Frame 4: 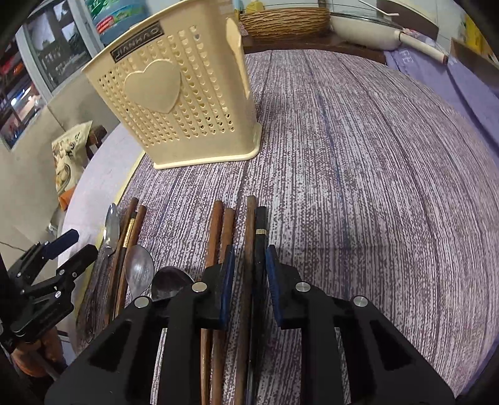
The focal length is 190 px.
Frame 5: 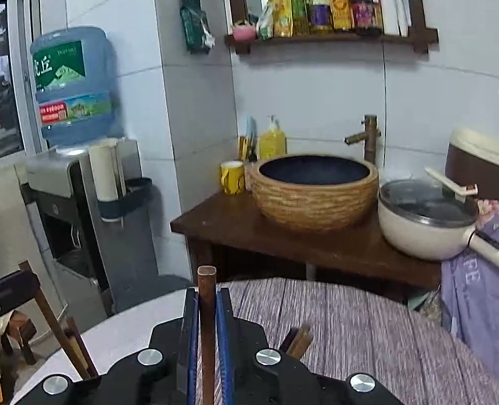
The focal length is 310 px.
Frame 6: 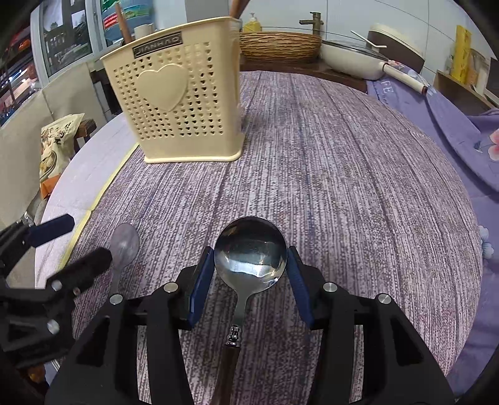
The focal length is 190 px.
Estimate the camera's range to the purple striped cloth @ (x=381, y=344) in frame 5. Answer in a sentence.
It's roughly 44.4 cm from the lens.

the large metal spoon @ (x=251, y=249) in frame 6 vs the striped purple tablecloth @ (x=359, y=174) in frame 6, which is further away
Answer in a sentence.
The striped purple tablecloth is farther.

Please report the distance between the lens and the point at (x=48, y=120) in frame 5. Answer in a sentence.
Its depth is about 78.3 cm.

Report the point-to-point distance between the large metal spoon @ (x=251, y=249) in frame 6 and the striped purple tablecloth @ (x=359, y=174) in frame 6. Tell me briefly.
About 16.0 cm apart.

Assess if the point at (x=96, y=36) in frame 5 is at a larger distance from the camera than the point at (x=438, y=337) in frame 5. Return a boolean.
true

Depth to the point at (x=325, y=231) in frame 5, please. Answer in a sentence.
That's 80.4 cm.

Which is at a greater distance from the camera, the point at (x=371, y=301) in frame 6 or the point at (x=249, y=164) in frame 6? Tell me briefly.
Farther: the point at (x=249, y=164) in frame 6

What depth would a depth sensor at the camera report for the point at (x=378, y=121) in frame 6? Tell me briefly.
Around 29.0 cm.

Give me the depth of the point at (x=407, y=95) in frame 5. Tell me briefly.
Approximately 90.4 cm.

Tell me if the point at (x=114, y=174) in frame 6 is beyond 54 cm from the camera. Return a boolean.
false

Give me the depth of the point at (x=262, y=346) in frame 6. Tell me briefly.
Depth: 9.9 cm.

